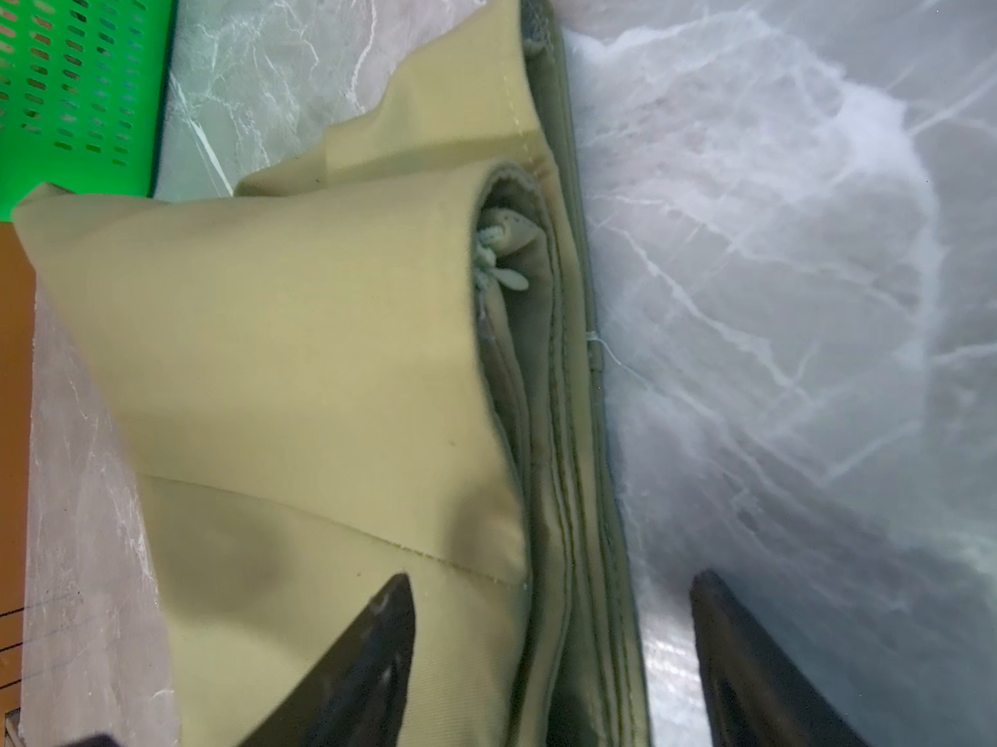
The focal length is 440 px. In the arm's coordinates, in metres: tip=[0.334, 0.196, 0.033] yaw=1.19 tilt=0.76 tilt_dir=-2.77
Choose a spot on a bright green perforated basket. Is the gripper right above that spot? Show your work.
Bright green perforated basket: at (48, 73)
Going straight down, the gripper lands at: (558, 587)
Offset right in the picture ≈ -0.292 m
Offset up in the picture ≈ 0.196 m
Picture right, in the arm's axes = (cos(yaw), sin(yaw)) = (cos(1.19), sin(1.19)) = (0.372, 0.928)
Picture up, in the arm's axes = (-sin(yaw), cos(yaw)) = (-0.928, 0.372)
Move = offset right × picture right + offset up × picture up = -0.292 × (0.372, 0.928) + 0.196 × (-0.928, 0.372) = (-0.291, -0.198) m
Target = tip + move = (0.334, 0.196) + (-0.291, -0.198) = (0.043, -0.002) m
Length of the move = √((-0.291)² + (-0.198)²) = 0.352 m
Lined up (within 0.02 m)? 0.352 ≥ 0.02, so no
